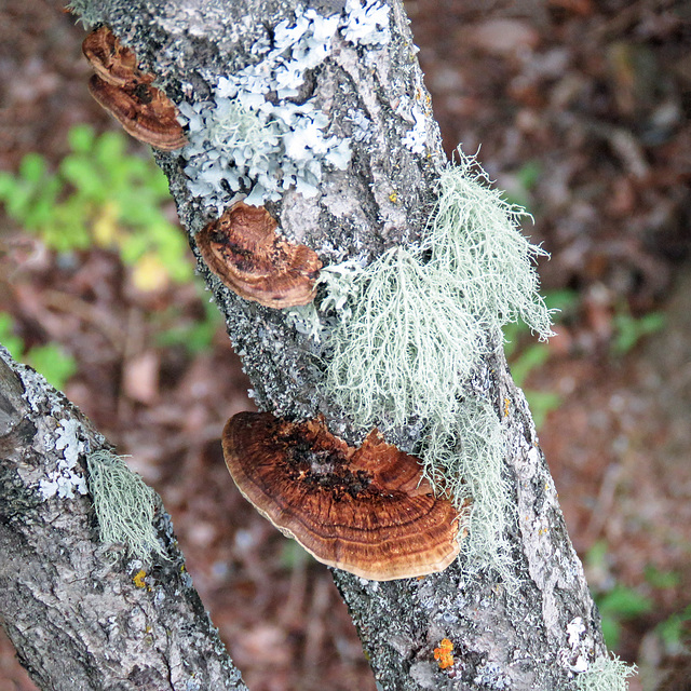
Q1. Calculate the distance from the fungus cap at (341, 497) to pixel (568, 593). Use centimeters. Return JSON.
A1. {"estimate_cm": 10}

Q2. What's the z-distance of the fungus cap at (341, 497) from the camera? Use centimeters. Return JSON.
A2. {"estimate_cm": 31}

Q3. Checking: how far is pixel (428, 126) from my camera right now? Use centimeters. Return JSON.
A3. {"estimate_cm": 30}

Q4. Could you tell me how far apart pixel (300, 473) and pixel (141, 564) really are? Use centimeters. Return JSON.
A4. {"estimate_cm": 6}

